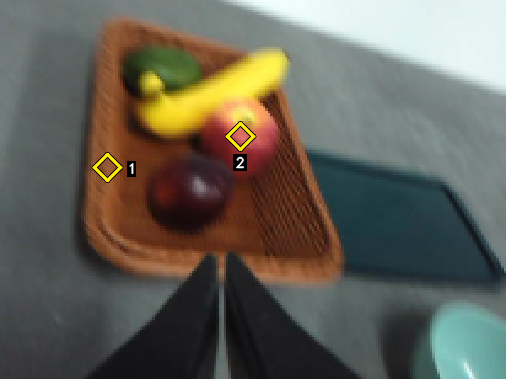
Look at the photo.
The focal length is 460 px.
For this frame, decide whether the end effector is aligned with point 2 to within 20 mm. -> no
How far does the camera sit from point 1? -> 322 mm
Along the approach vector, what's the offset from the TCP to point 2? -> 271 mm
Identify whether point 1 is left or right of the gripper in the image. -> left
